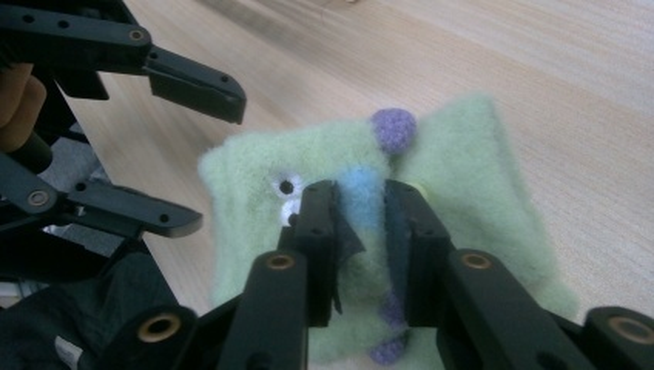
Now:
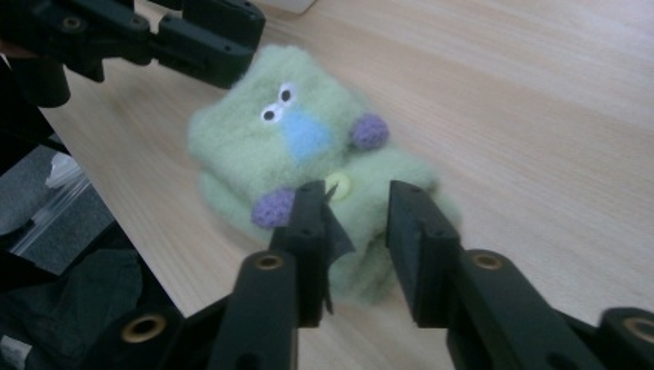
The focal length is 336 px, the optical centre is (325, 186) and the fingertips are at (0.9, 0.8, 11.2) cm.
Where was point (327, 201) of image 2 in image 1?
[413, 337]
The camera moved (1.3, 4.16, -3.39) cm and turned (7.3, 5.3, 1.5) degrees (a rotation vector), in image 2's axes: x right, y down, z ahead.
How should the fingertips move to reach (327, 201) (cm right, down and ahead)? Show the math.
In image 1: (413, 337)
Lens distortion: small
With the camera's turn undone = (413, 337) rotated by (-7.3, -5.3, -1.5) degrees = (390, 386)
Shift in y = 386 - 201 = 185 px
Pixels from centre = 386 - 186 = 200 px
Depth = (focal length · move down - pixels from centre · move ahead) / shift = (336 · 4.16 - 200 · (-3.39)) / 185 = (1397.76 - (-678)) / 185 = 2075.76 / 185 = 11.2 cm
Right of the camera = (x - centre x) · depth / focal length = (327 - 325) · 11.2 / 336 = 0.1 cm
Down from the camera = (y - centre y) · depth / focal length = (201 - 186) · 11.2 / 336 = 0.5 cm
From the fingertips = (right, down, depth) - fingertips = (0.1, 0.5, 11.2) - (0.9, 0.8, 11.2) = (-0.8, -0.3, 0.0) cm
If I closed now, would that point be between the fingertips? yes
